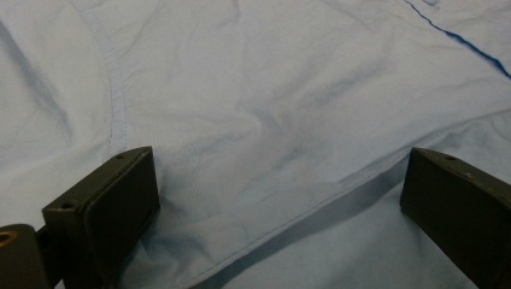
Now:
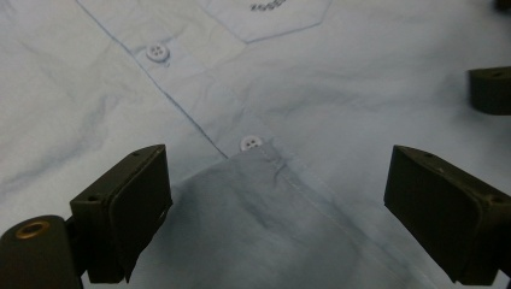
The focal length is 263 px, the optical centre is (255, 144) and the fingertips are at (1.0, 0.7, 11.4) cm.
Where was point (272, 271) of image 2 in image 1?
out of view
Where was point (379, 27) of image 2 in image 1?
out of view
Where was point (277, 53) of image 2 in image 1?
out of view
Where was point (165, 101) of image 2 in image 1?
[446, 39]
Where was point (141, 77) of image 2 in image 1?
[416, 16]
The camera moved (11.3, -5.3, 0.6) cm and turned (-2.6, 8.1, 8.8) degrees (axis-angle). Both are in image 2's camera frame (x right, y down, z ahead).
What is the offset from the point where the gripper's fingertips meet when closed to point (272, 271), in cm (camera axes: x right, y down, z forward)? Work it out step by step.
Same point in image 1: out of view, so can't triangulate
Depth by eye ≈ 10.2 cm
Right of the camera = (x - centre x) * depth / focal length = (272 - 255) * 10.2 / 263 = 0.7 cm
Down from the camera = (y - centre y) * depth / focal length = (271 - 144) * 10.2 / 263 = 4.9 cm
From the fingertips = (right, down, depth) - fingertips = (0.7, 4.9, 10.2) - (1.0, 0.7, 11.4) = (-0.3, 4.2, -1.2) cm
Between the fingers? no
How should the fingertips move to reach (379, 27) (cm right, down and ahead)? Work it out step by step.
Same point in image 1: out of view, so can't triangulate
Depth by eye ≈ 16.1 cm
Right of the camera = (x - centre x) * depth / focal length = (379 - 255) * 16.1 / 263 = 7.6 cm
Down from the camera = (y - centre y) * depth / focal length = (27 - 144) * 16.1 / 263 = -7.2 cm
From the fingertips = (right, down, depth) - fingertips = (7.6, -7.2, 16.1) - (1.0, 0.7, 11.4) = (6.6, -7.9, 4.7) cm
Between the fingers? no
